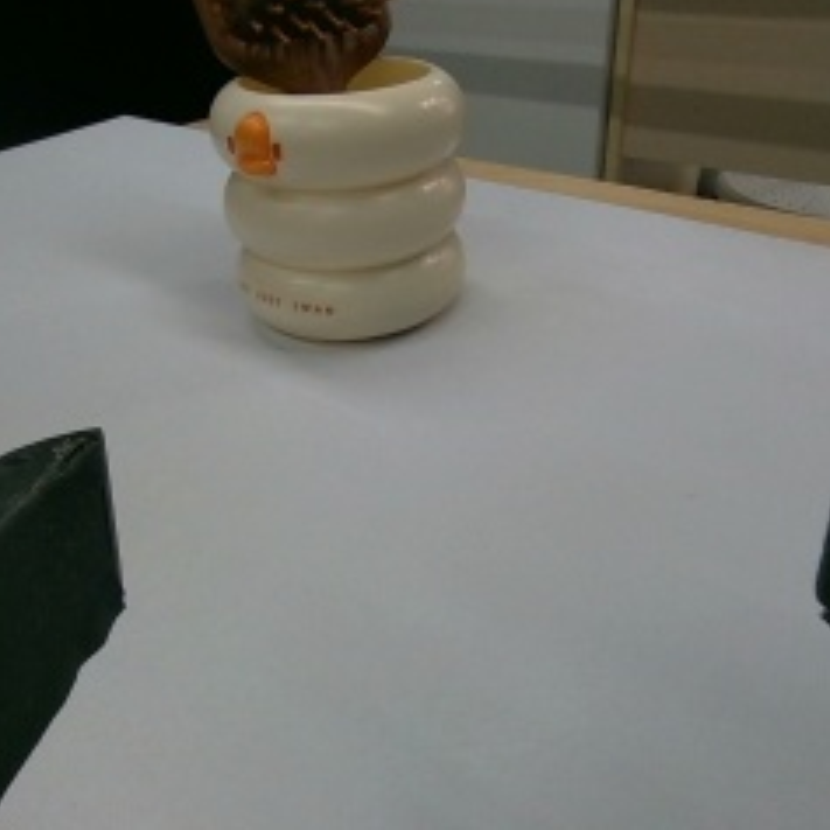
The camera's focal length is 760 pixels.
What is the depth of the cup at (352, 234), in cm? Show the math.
Physical size ≈ 9.5 cm
Edge pixels: (333, 91), (367, 337)
Size in the image = √((367 - 333)² + (337 - 91)²) = 248 px
Distance = focal length × physical size / size in the image = 760 × 9.5 / 248 = 29.1 cm
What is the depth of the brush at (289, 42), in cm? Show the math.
Physical size ≈ 7.1 cm
Edge pixels: (211, 42), (386, 42)
Size in the image = 386 - 211 = 175 px
Distance = focal length × physical size / size in the image = 760 × 7.1 / 175 = 30.8 cm
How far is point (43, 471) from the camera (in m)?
0.08
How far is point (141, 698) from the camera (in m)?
0.18
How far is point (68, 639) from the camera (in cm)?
7.8
